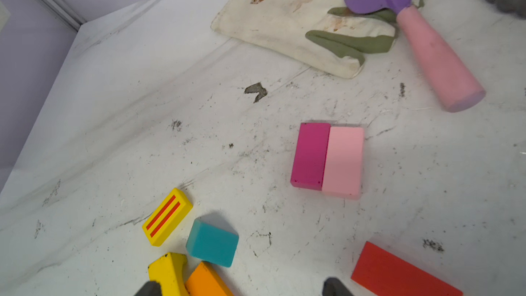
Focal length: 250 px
If this photo were flipped top to bottom, would the red block at (421, 295) appear to the left or right of the teal block at (212, 243)?
[A] left [B] right
[B]
If the teal block at (212, 243) is handed over to where the red block at (421, 295) sits, which way does it travel in the image, right or left?
[A] left [B] right
[B]
If every pixel's x is replaced by image width minus x, does the pink block at (346, 140) then sit to the right or left of the thick pink handle?
[A] left [B] right
[B]
If a laser dot intended for the pink block at (346, 140) fell on the thick pink handle, would the dot be off to the left or right of where it should be?
[A] right [B] left
[A]
